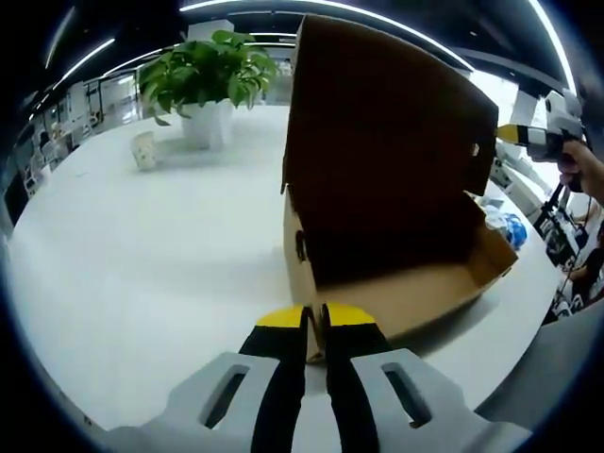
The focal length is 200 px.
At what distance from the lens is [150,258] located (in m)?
0.203

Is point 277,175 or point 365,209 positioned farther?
point 277,175

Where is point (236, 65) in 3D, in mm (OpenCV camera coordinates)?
(-168, -348, 331)

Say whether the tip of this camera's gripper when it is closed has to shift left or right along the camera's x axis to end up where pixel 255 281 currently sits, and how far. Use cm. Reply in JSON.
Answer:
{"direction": "left", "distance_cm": 6.0}

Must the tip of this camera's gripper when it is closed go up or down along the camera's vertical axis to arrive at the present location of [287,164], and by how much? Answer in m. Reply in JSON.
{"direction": "up", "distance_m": 0.101}

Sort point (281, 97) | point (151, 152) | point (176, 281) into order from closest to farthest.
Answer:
point (176, 281) < point (151, 152) < point (281, 97)

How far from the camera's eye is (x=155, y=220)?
0.252 metres

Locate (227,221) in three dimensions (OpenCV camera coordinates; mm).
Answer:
(-120, 3, 274)

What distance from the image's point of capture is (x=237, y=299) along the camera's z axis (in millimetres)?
192

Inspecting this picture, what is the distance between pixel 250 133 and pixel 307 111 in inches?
18.57

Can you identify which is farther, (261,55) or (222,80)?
(261,55)

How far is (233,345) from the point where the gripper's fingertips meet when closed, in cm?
10.5

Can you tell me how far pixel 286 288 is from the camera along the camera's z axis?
0.694 ft

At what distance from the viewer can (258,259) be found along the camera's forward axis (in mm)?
235

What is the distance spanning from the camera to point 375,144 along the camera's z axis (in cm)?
18.1

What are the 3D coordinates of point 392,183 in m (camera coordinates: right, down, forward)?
(0.092, -0.041, 0.211)

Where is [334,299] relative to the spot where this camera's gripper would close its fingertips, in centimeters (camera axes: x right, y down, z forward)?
(2.8, 3.6, 7.8)

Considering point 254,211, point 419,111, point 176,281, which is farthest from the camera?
point 254,211

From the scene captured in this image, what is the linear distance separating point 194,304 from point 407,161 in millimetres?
281

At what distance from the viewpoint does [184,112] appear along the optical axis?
0.346 meters

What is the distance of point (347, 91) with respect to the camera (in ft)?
0.480

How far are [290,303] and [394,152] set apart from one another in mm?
193

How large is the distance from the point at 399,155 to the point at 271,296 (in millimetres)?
205

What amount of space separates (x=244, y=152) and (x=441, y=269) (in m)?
0.467

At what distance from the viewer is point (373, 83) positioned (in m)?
0.143

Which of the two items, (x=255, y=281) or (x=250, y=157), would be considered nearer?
(x=255, y=281)
